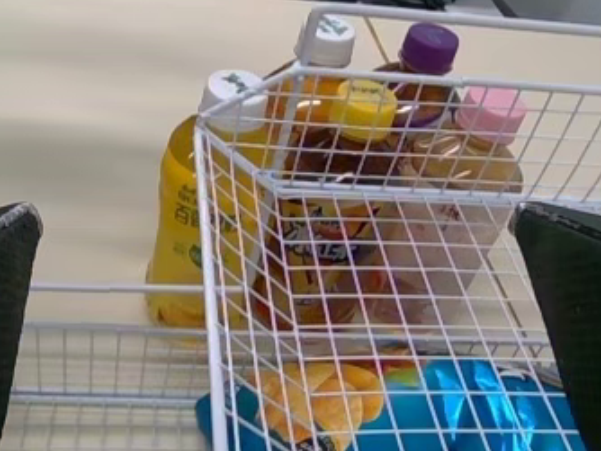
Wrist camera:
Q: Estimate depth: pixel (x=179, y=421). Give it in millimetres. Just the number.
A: 354
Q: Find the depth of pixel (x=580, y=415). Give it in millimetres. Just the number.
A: 93
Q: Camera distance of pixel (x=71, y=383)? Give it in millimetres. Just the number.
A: 353
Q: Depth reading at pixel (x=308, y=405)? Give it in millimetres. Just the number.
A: 267
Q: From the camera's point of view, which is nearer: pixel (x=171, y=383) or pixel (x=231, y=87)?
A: pixel (x=231, y=87)
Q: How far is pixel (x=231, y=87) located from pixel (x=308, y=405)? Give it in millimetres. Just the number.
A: 137
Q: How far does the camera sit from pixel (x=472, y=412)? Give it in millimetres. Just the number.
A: 273
